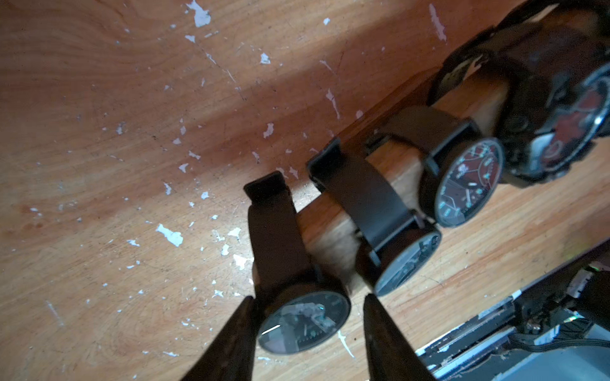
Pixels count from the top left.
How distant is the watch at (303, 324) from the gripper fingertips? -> 0.016 m
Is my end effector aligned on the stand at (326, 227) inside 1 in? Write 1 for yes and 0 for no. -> 0
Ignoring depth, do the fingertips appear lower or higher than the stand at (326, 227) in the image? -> lower
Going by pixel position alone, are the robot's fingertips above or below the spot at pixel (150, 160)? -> below
